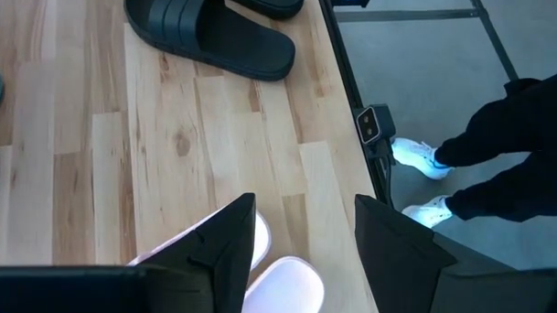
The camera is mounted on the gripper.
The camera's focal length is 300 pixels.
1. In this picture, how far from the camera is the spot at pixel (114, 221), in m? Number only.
0.353
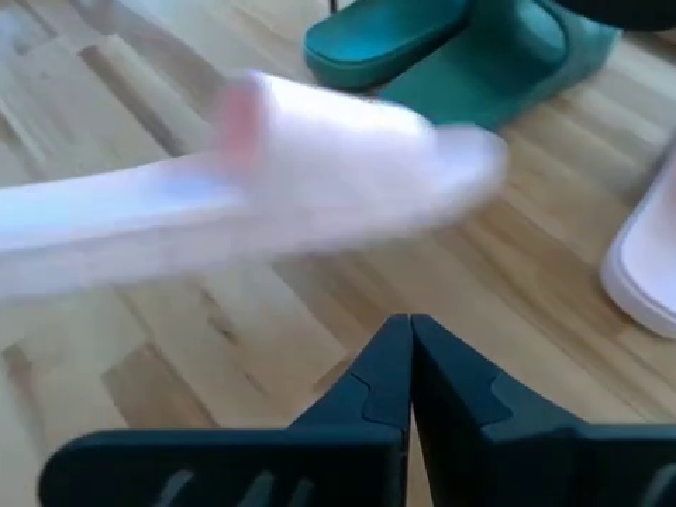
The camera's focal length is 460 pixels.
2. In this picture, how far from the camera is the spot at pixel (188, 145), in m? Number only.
0.399
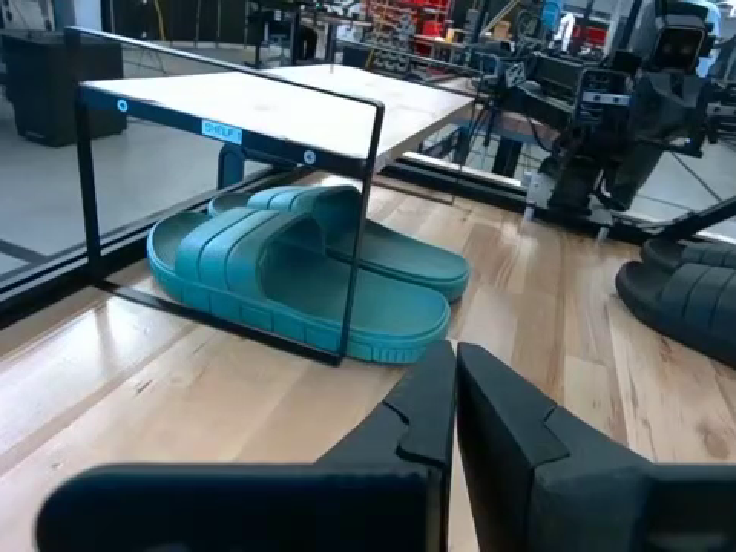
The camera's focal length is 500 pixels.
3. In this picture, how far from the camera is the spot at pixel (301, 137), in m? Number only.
0.303
